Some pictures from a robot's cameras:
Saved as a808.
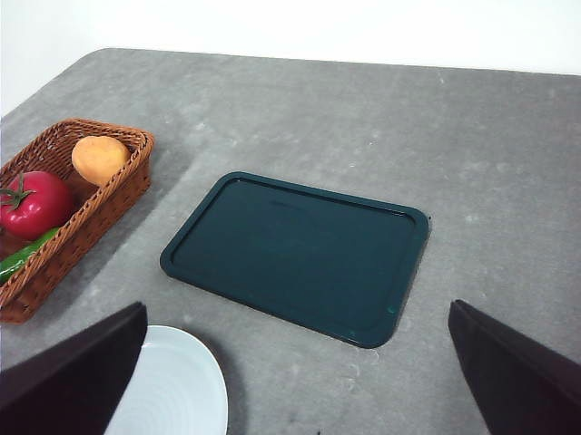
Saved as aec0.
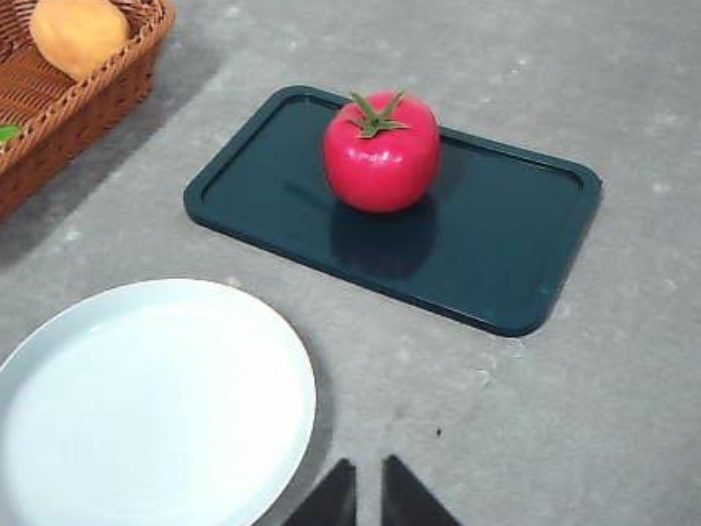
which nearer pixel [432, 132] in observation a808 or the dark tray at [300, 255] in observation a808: dark tray at [300, 255] in observation a808
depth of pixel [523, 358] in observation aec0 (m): 0.44
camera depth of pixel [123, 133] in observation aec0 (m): 0.59
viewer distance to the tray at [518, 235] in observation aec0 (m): 0.50
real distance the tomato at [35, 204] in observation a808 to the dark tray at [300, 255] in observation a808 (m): 0.32
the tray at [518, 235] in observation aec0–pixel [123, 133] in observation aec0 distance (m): 0.31
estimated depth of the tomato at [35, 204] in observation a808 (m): 0.48
